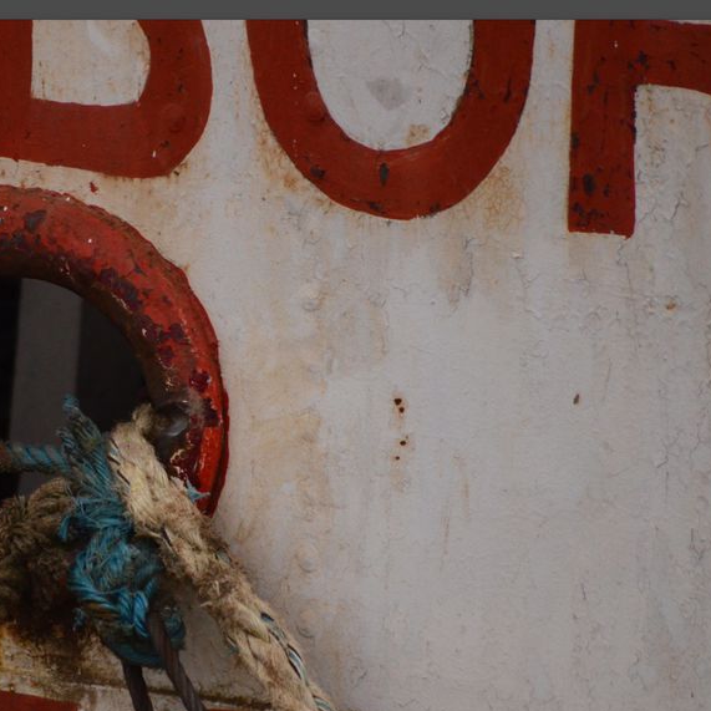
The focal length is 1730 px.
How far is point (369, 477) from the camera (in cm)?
191.2
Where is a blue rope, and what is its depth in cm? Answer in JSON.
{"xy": [98, 523], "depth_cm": 188.0}
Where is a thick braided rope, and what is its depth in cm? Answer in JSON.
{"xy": [248, 629], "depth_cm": 183.1}
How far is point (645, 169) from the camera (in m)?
1.80
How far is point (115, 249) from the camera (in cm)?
192.3
